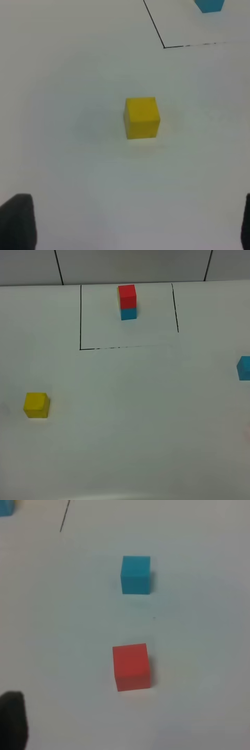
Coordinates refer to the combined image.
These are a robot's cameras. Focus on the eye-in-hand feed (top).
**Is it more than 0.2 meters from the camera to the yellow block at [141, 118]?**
yes

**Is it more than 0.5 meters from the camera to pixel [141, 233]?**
no

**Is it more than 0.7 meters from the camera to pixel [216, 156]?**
no

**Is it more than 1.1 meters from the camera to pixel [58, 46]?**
no

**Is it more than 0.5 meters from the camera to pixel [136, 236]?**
no

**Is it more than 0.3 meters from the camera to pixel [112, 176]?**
yes

